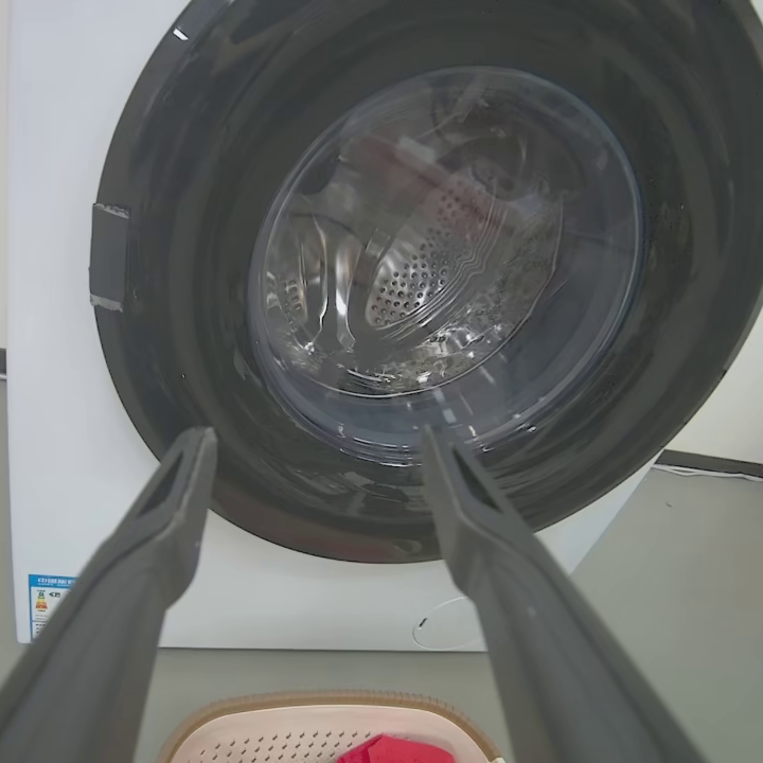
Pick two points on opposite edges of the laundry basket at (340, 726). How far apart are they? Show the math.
Actual size ≈ 25.6 cm
Edge pixels: (178, 726), (477, 726)
Size in pixels = 477 − 178 = 299 px
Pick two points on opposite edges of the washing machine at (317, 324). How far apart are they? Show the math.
Actual size ≈ 54.9 cm
Edge pixels: (9, 324), (750, 324)
Size in pixels = 750 − 9 = 741 px
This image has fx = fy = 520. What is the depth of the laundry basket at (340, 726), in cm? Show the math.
Depth = focal length × actual size ÷ size in pixels = 520 × 25.6 ÷ 299 = 44.5 cm
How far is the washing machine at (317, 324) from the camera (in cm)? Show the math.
Depth = focal length × actual size ÷ size in pixels = 520 × 54.9 ÷ 741 = 38.5 cm
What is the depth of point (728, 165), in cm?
33.5
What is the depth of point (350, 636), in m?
0.60
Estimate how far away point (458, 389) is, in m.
0.46
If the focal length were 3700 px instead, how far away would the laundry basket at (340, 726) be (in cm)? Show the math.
Depth = focal length × actual size ÷ size in pixels = 3700 × 25.6 ÷ 299 = 316.8 cm
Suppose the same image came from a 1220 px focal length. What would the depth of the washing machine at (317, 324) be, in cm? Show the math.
Depth = focal length × actual size ÷ size in pixels = 1220 × 54.9 ÷ 741 = 90.4 cm
